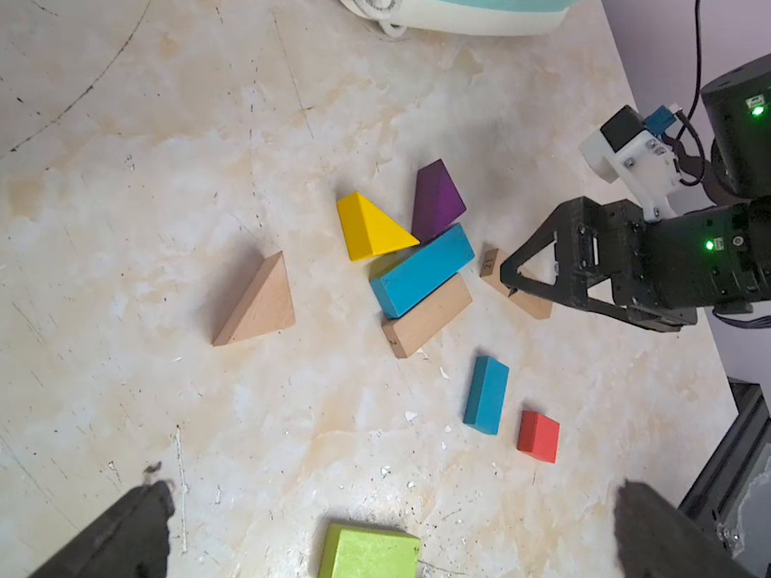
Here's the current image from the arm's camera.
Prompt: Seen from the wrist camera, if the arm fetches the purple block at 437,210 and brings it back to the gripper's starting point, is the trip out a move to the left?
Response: no

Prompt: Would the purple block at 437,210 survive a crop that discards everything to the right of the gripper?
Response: no

